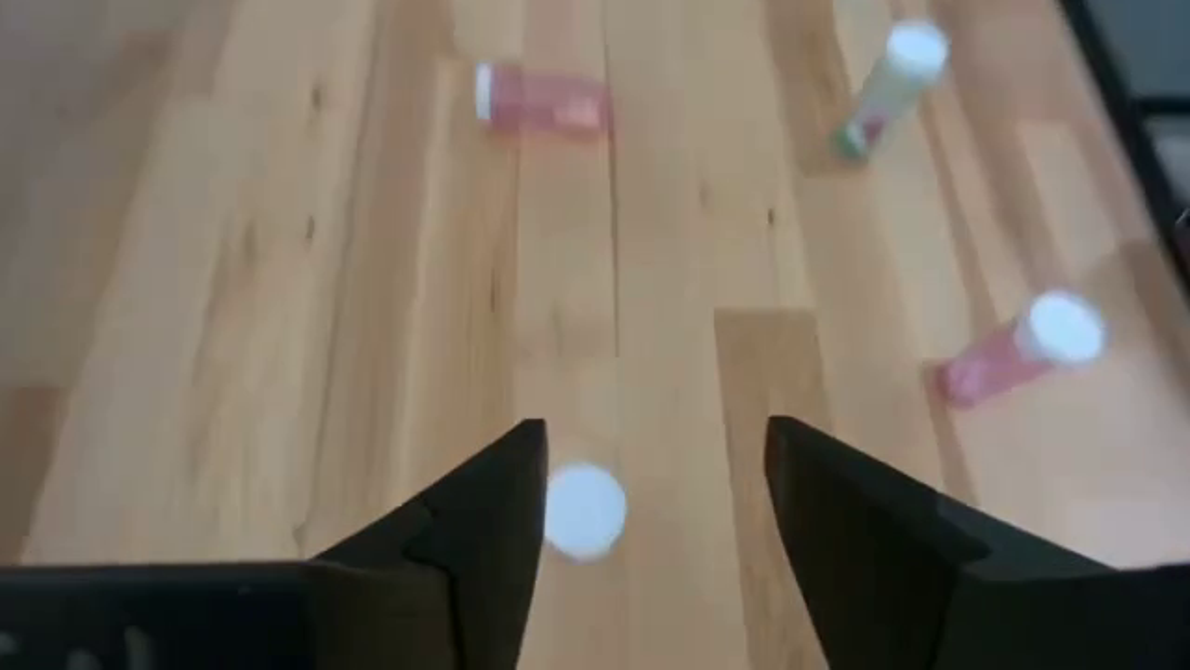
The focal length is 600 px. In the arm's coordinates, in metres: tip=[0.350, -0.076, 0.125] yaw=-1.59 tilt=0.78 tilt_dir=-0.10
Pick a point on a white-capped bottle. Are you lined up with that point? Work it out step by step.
White-capped bottle: at (586, 507)
Going straight down, the gripper lands at: (620, 508)
Gap right in the image ≈ -0.010 m
Gap up in the image ≈ 0.001 m
Image right, in the arm's axes = (cos(yaw), sin(yaw)) = (cos(-1.59), sin(-1.59)) = (-0.019, -1.000)
Image up, in the arm's axes = (-sin(yaw), cos(yaw)) = (1.000, -0.019)
Move = gap right × image right + gap up × image up = -0.010 × (-0.019, -1.000) + 0.001 × (1.000, -0.019) = (0.001, 0.010) m
Goal = tip + move = (0.350, -0.076) + (0.001, 0.010) = (0.351, -0.066) m
Distance to move = √(0.001² + 0.010²) = 0.010 m
Lined up (within 0.02 m)? 0.010 < 0.02, so yes
